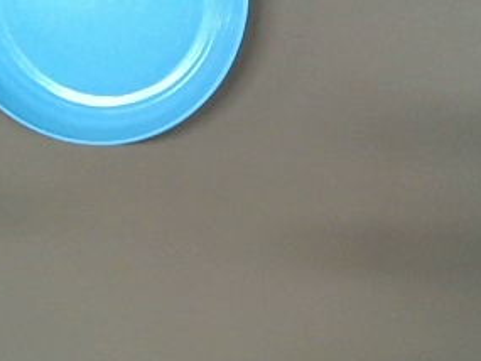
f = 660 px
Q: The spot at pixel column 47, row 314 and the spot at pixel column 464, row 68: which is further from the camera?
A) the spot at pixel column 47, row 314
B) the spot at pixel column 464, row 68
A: A) the spot at pixel column 47, row 314
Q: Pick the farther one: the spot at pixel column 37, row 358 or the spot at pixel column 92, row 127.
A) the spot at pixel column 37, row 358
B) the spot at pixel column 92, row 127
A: A) the spot at pixel column 37, row 358
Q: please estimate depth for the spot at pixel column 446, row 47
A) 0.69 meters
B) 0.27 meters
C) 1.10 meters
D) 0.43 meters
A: D) 0.43 meters
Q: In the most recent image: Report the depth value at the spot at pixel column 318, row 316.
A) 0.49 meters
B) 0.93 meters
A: A) 0.49 meters
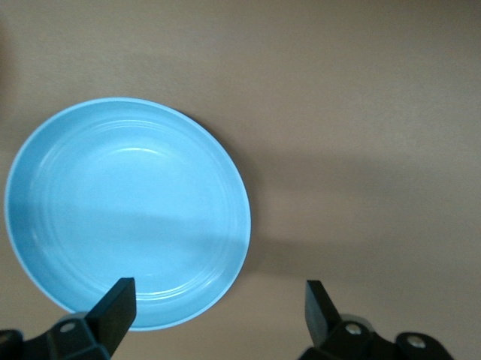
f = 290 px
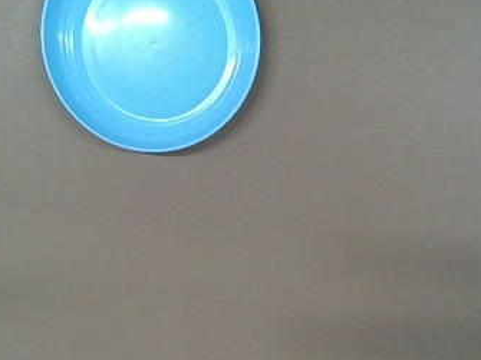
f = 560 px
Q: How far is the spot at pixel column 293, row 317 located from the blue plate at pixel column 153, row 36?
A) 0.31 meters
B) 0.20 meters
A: A) 0.31 meters
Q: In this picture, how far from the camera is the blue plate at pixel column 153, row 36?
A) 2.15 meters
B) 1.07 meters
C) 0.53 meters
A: C) 0.53 meters
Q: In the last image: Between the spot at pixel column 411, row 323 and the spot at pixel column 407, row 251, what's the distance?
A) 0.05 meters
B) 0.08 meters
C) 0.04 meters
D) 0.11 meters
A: B) 0.08 meters
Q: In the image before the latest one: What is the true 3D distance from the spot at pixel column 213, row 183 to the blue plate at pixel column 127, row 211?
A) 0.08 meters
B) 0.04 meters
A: A) 0.08 meters
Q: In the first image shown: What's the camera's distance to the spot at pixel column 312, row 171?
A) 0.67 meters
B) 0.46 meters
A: B) 0.46 meters
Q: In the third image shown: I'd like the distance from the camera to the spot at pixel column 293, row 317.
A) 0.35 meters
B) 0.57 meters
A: B) 0.57 meters
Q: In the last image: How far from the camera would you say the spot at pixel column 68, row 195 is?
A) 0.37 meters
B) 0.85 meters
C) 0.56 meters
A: C) 0.56 meters
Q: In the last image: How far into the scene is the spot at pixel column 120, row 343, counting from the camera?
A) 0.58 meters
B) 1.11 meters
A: A) 0.58 meters
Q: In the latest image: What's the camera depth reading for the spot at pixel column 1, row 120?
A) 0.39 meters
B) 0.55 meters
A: B) 0.55 meters
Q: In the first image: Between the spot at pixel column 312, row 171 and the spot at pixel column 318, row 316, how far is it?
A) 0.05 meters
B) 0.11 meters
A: B) 0.11 meters
